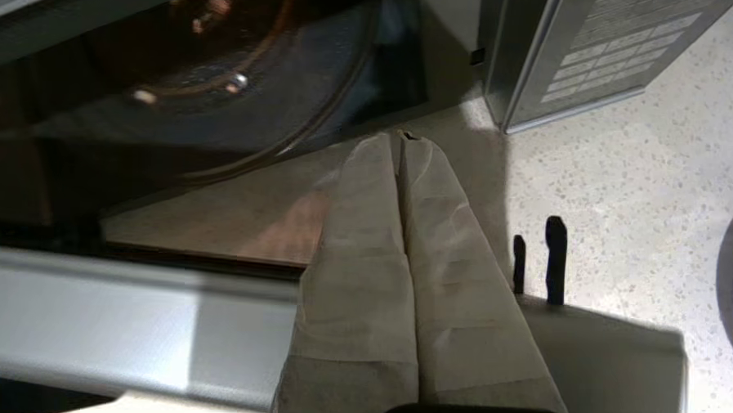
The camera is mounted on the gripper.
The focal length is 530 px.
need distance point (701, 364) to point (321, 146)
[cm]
30.7 cm.
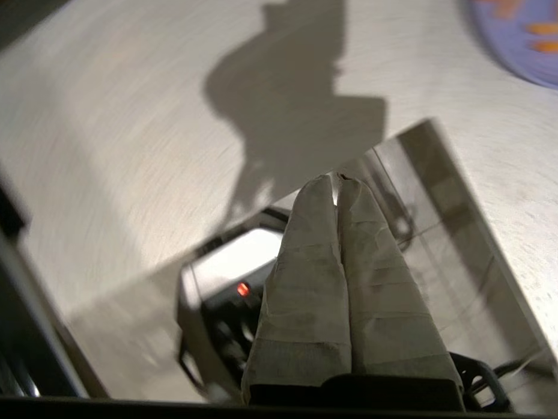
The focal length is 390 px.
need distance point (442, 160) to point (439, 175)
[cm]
1.5 cm.
